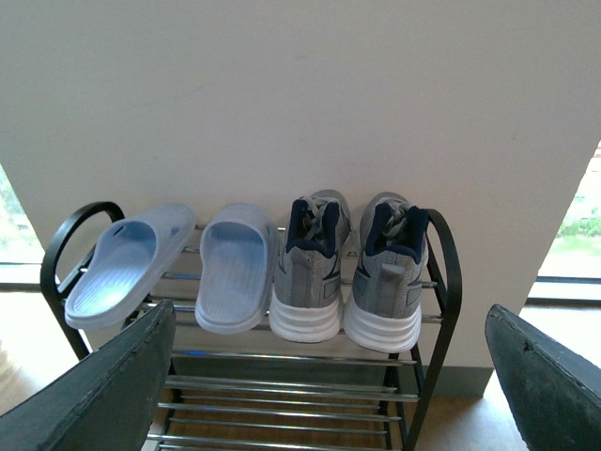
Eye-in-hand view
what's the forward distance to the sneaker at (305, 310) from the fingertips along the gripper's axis 227 millimetres
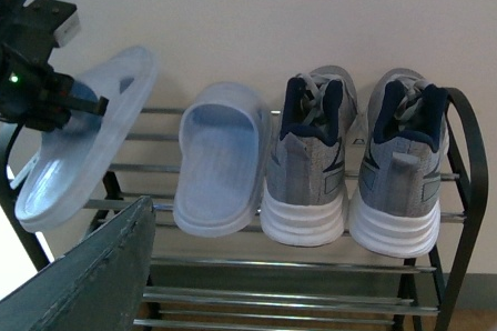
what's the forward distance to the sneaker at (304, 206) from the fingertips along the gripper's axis 233 millimetres
